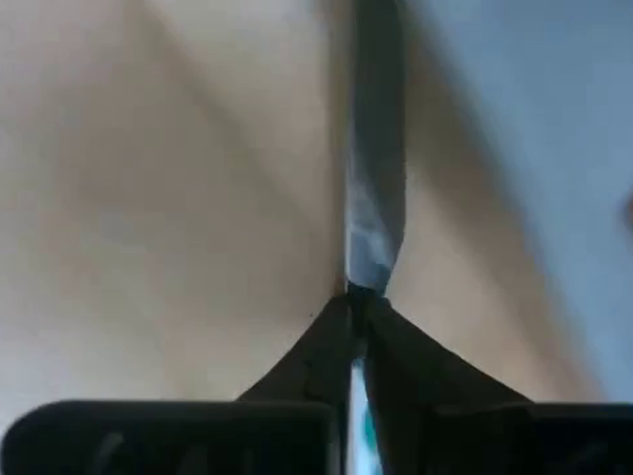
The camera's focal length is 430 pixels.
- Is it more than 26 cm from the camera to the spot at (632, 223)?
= No.
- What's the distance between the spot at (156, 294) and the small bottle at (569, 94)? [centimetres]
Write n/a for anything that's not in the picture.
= n/a
